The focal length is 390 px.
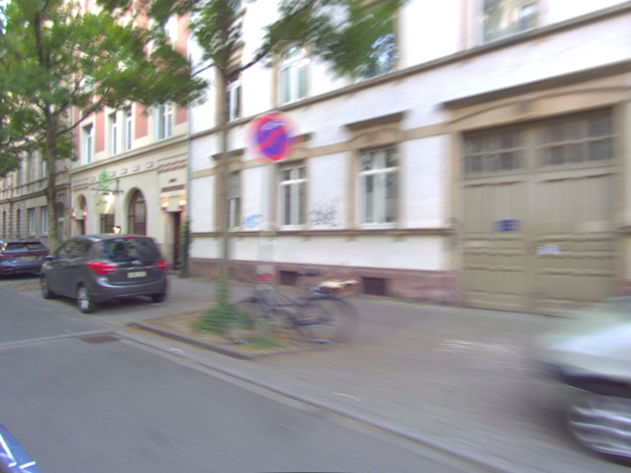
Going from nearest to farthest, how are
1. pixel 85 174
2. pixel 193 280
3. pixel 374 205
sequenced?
pixel 374 205 < pixel 193 280 < pixel 85 174

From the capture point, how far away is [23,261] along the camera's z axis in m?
13.7

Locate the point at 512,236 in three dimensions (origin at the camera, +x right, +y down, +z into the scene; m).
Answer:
(3.64, -0.01, 7.33)

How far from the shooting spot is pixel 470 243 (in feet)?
25.7

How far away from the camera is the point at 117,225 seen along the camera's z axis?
1752cm

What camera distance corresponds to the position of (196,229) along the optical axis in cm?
1347

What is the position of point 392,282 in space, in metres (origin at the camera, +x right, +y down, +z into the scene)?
(1.68, 0.96, 8.59)

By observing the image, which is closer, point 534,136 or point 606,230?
point 606,230

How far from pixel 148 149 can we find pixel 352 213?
10.0 meters

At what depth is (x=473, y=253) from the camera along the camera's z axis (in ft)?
25.6

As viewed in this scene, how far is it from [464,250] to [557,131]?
3005 millimetres

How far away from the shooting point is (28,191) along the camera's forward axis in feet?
86.2

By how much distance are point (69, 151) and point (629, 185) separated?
50.2 feet

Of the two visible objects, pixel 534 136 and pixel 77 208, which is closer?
pixel 534 136

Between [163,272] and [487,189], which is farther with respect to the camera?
[163,272]

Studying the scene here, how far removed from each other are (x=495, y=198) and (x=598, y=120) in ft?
6.42

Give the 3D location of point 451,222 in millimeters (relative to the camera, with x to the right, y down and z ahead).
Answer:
(2694, -259, 7834)

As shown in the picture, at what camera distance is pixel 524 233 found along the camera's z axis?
7207 millimetres

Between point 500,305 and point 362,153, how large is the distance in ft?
14.5

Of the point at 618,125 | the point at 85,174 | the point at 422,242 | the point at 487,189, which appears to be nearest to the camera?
the point at 618,125

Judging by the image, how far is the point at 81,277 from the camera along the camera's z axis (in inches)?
298

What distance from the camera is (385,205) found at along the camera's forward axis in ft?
30.8

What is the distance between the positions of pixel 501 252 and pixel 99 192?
18.1m
